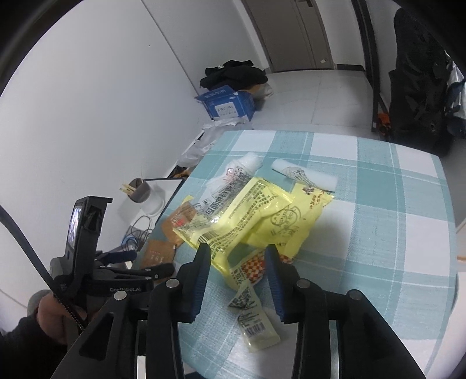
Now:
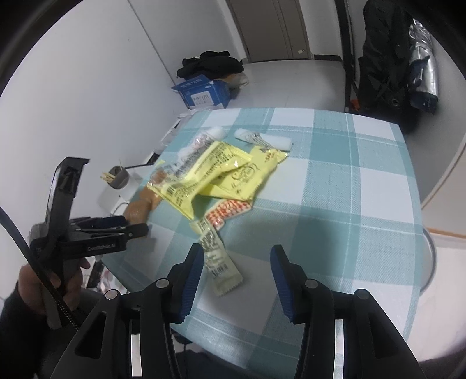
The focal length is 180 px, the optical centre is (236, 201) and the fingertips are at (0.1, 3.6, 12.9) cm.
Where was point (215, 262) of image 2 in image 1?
[250, 320]
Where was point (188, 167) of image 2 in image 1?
[220, 206]
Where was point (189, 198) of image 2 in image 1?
[224, 252]
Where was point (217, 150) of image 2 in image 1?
[255, 189]
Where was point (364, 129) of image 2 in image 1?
[409, 165]
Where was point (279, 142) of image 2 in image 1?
[324, 181]
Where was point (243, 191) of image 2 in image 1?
[288, 246]
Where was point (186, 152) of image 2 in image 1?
[217, 186]
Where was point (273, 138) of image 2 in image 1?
[318, 175]
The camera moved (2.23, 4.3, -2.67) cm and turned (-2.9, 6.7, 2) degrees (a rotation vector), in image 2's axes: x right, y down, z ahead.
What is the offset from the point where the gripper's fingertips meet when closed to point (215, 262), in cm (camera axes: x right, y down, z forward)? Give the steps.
Match in image 1: (250, 320)
Lens distortion: too large to triangulate
Depth ≈ 17.9 cm
Right of the camera ≈ -2.2 cm
Down from the camera ≈ 6.4 cm
From the fingertips = (right, down, depth) - fingertips = (-2.2, 6.4, 17.9) - (0.1, 3.6, 12.9) = (-2.3, 2.8, 5.0) cm
Would the fingertips close on that exact spot? no
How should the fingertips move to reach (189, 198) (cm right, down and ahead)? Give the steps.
Match in image 1: (224, 252)
Lens distortion: small
With the camera's turn undone = (224, 252) rotated by (2.9, -6.7, -2) degrees = (205, 244)
Parallax in y = 244 - 198 = 46 px
Pixels from centre = 244 - 201 = 43 px
Depth = (focal length · move down - pixels from centre · move ahead) / parallax = (180 · 4.3 - 43 · (-2.67)) / 46 = (774 - (-114.81)) / 46 = 888.81 / 46 = 19.3 cm
Right of the camera ≈ -5.2 cm
Down from the camera ≈ -0.4 cm
From the fingertips = (right, down, depth) - fingertips = (-5.2, -0.4, 19.3) - (0.1, 3.6, 12.9) = (-5.3, -4.0, 6.4) cm
Would the fingertips close on that exact spot? no
